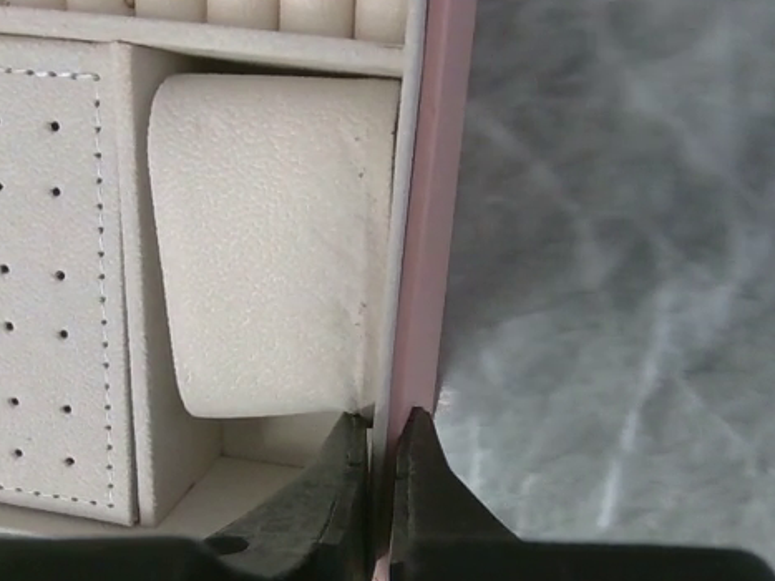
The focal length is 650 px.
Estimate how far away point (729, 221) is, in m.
0.178
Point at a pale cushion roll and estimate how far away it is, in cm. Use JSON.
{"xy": [269, 165], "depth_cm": 12.5}
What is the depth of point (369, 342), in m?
0.133
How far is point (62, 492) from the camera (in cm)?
15.0
